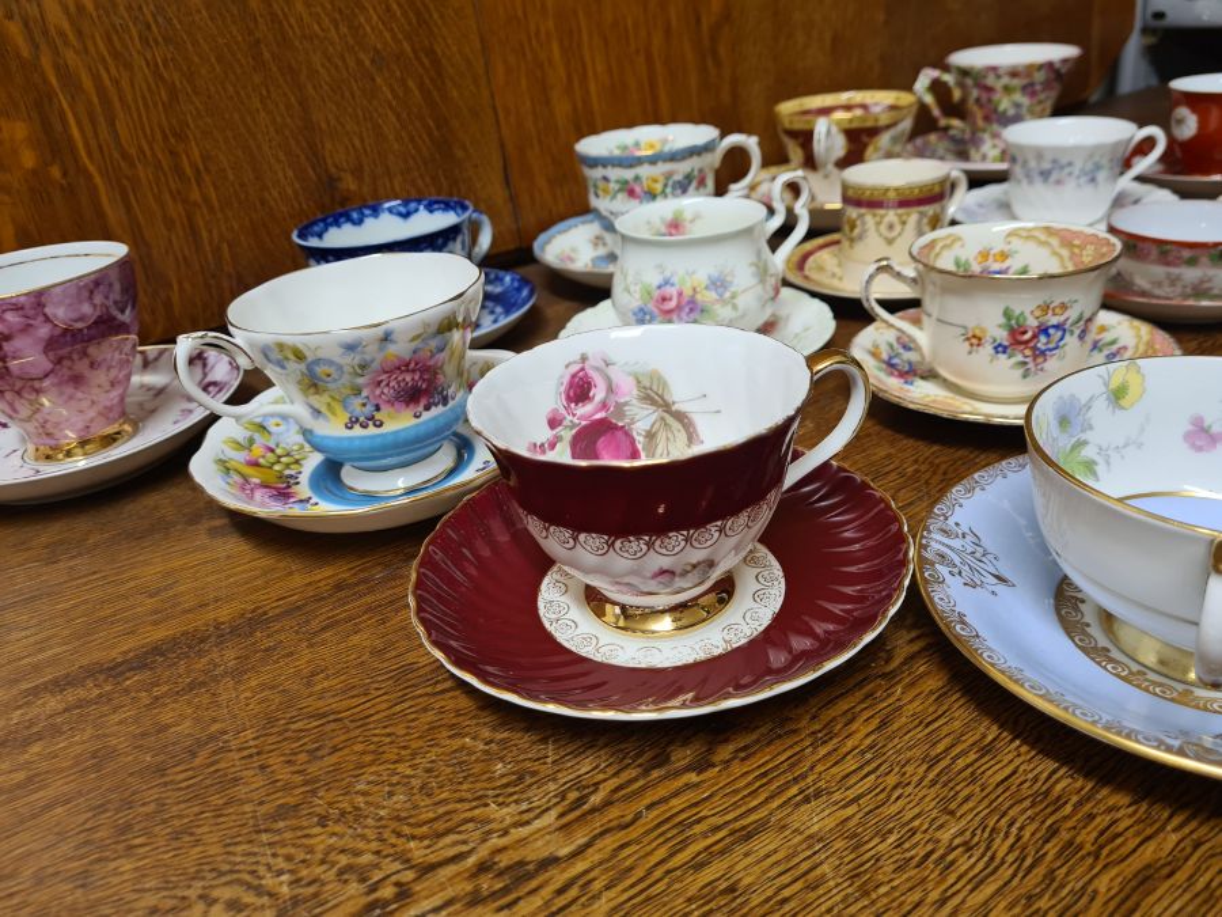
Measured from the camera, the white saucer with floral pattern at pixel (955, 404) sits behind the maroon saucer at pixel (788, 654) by 5 in.
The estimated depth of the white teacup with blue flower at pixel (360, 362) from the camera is 18 in.
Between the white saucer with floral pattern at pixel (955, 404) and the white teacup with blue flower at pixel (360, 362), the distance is 9 in.
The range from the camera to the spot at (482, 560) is 17 in.
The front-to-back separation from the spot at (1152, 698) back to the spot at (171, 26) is 10 in.
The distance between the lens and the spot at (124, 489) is 21 in.
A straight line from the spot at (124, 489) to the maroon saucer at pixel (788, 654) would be 12 in long.
